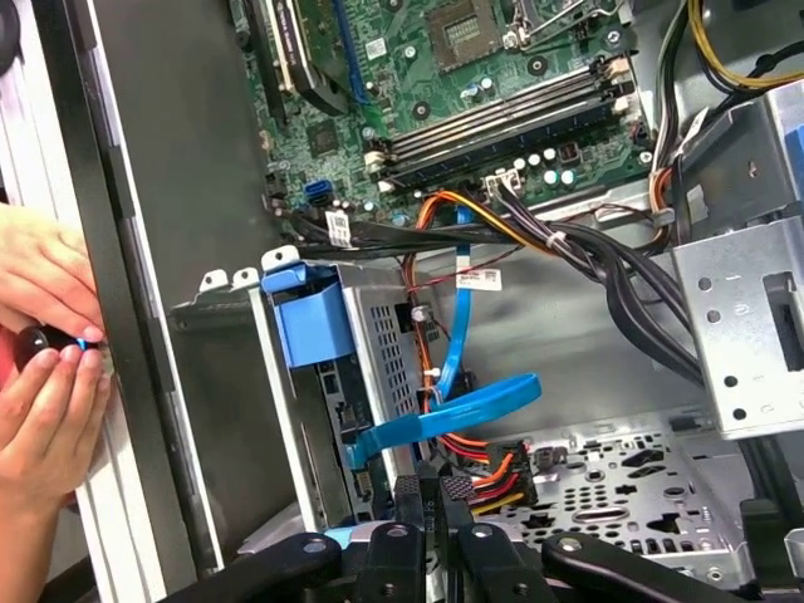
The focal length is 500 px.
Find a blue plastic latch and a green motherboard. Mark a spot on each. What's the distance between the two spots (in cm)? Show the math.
Blue plastic latch: pixel (314, 320), depth ≈ 19.8 cm
Green motherboard: pixel (415, 65), depth ≈ 32.5 cm
Offset across the image ≈ 16.9 cm
Depth offset = 32.5 − 19.8 = 12.7 cm
Distance = √(offset across the image² + depth offset²) = √(16.9² + 12.7²) = 21.1 cm
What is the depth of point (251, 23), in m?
0.354
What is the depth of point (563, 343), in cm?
32.0
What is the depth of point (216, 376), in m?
0.261
